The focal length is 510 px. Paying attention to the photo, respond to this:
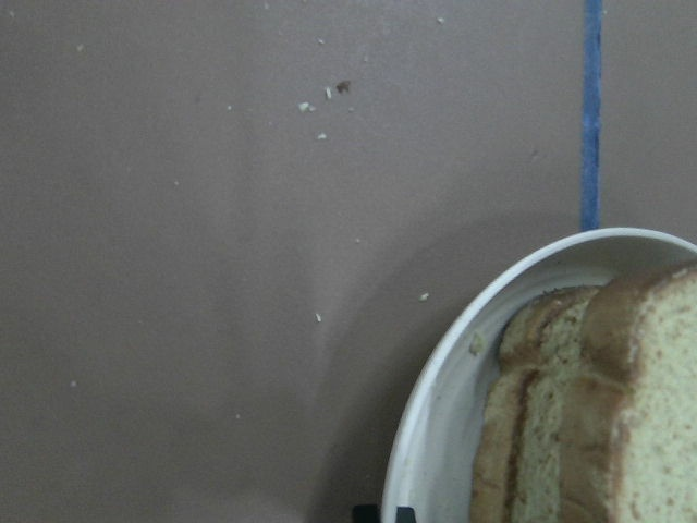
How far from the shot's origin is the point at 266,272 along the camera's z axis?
0.510 feet

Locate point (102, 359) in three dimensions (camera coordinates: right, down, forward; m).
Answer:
(-0.067, 0.026, 0.139)

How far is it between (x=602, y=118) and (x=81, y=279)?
20.1 cm

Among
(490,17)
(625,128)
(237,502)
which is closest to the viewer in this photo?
(237,502)

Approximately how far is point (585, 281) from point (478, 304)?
5.5 cm

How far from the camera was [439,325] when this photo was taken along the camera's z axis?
0.176m

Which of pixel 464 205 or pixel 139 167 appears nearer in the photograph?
pixel 139 167

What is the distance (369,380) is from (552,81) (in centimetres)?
13.7

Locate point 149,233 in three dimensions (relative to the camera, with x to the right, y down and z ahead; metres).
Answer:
(-0.057, -0.009, 0.145)

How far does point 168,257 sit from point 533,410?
0.382 ft

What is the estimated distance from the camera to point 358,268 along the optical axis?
0.545 feet

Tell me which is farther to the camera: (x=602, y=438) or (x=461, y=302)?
(x=461, y=302)

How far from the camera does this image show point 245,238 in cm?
15.4

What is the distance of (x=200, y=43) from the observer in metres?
0.153

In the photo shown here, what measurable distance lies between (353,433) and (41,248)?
0.345 ft

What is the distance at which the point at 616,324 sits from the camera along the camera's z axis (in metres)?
0.134

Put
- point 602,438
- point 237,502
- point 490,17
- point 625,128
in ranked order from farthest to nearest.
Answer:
point 625,128 > point 490,17 > point 237,502 > point 602,438

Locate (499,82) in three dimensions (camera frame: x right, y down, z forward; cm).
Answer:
(5.7, -6.9, 19.1)

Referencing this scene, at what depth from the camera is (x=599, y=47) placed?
0.209 m

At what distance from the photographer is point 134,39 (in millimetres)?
147

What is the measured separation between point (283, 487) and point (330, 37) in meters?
0.144

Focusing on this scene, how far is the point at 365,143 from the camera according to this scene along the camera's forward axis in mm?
170

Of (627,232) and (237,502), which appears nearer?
(237,502)
